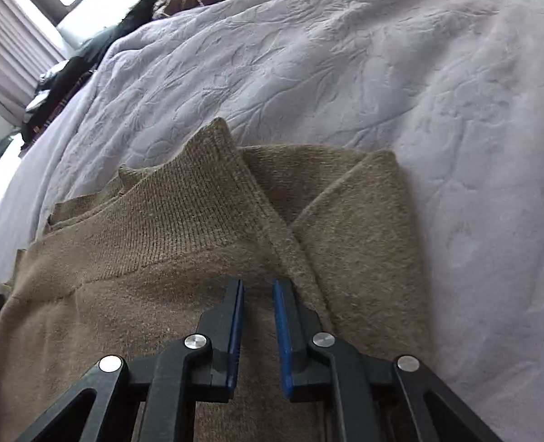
Measured from the camera, the spot at pixel 94,56 is 59.1 cm away.
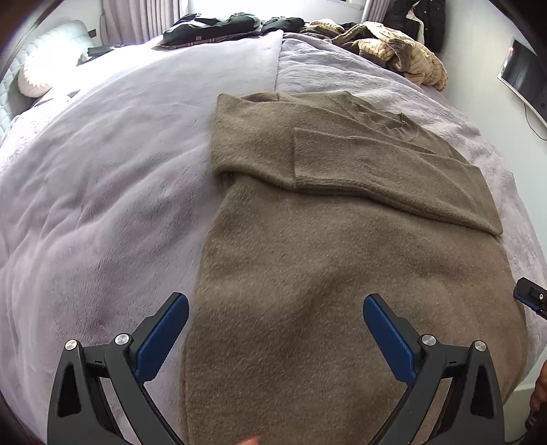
Measured from the camera, the spot at pixel 218,363 is 9.8 cm away.
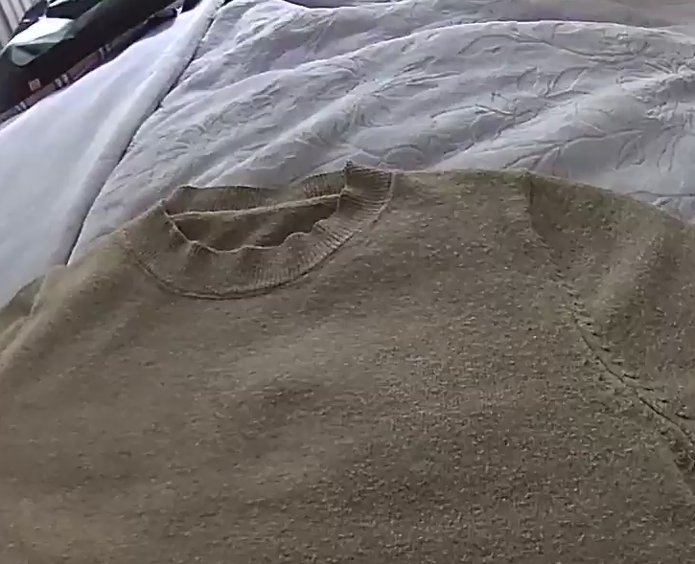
Measured from the camera, the spot at pixel 505,509 is 18.9 cm away.
